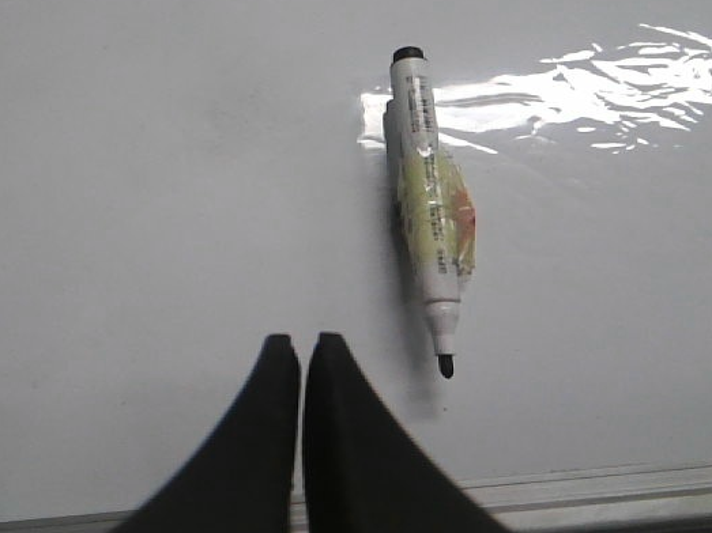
Which way to the marker located at column 433, row 201 from the tool tip, left or right? Reply in plain English. Confirmed: right.
How far is it, along the gripper's heading, from the fingertips to the marker located at column 433, row 201? Reply in plain English. 130 mm more.
